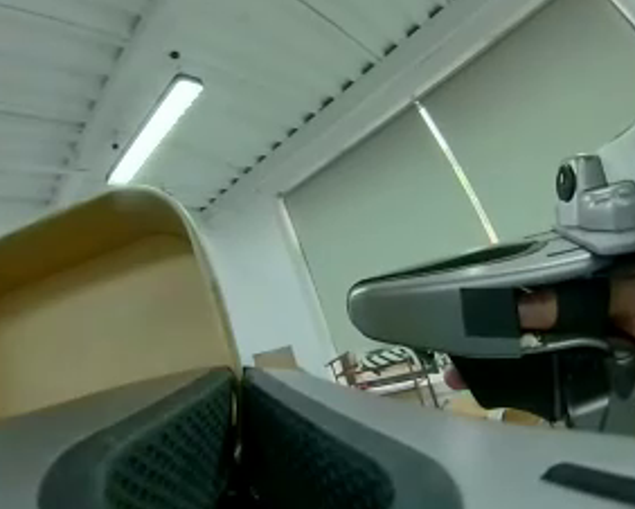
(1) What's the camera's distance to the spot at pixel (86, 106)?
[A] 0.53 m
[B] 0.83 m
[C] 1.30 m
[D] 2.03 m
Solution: D
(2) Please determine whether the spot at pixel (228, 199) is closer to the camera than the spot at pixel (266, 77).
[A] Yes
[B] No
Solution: B
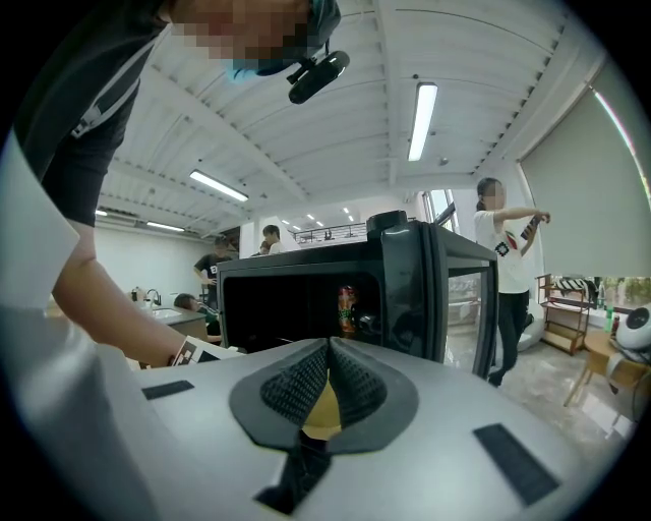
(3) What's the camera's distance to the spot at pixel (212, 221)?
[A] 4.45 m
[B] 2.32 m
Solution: A
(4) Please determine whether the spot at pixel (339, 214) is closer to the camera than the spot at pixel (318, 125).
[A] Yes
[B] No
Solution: B
